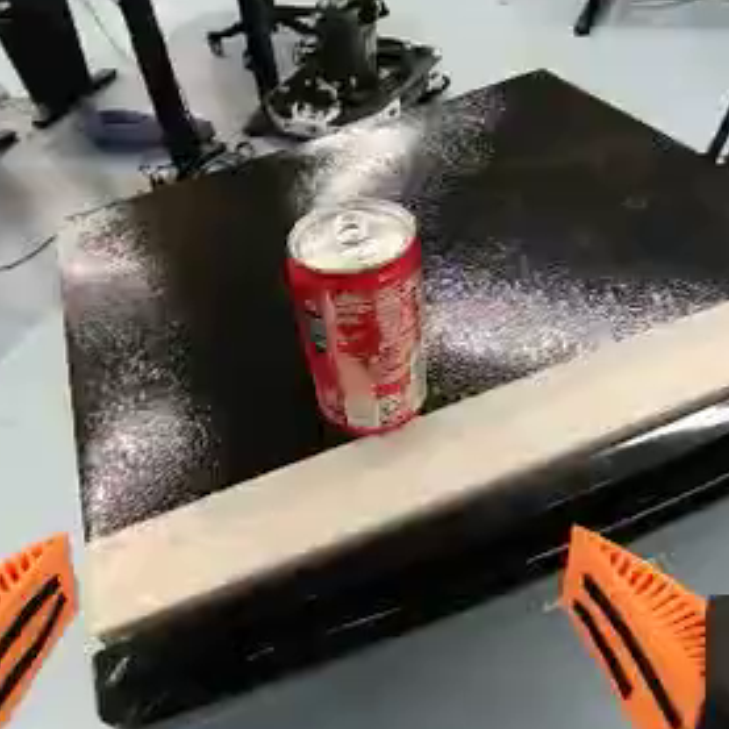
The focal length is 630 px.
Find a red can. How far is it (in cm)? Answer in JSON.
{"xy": [356, 259], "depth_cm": 25.2}
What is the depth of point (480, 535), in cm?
28.3
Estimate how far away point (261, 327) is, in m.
0.394
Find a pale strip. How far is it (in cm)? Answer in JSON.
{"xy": [238, 535], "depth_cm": 28.8}
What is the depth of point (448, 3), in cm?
320.4
